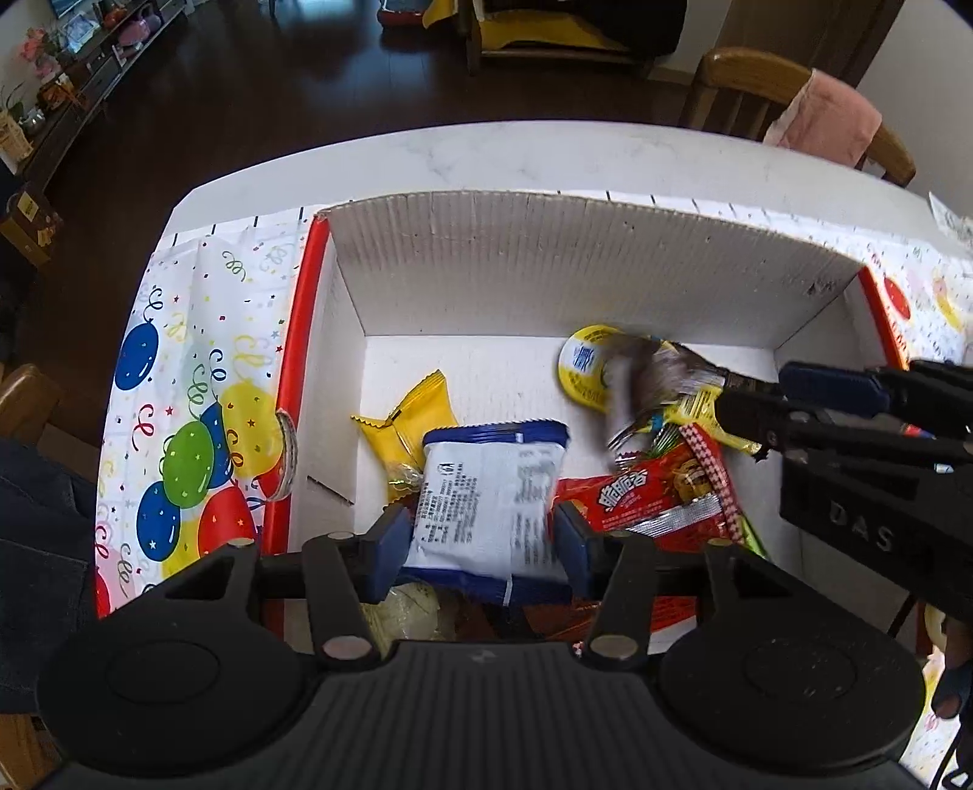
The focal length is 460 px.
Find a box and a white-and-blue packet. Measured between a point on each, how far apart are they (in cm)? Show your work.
Box: at (584, 256), depth ≈ 20.1 cm
White-and-blue packet: at (487, 499), depth ≈ 15.5 cm
Gap in the image plane ≈ 11.2 cm
Depth gap = 20.1 − 15.5 = 4.6 cm
Total distance = √(gap in the image plane² + depth gap²) = √(11.2² + 4.6²) = 12.1 cm
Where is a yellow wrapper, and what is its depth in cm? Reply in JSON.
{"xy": [408, 420], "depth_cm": 22.4}
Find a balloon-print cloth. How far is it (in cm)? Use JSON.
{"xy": [183, 377], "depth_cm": 25.2}
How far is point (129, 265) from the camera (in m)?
1.156
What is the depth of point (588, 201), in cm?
17.0
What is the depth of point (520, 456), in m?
0.159
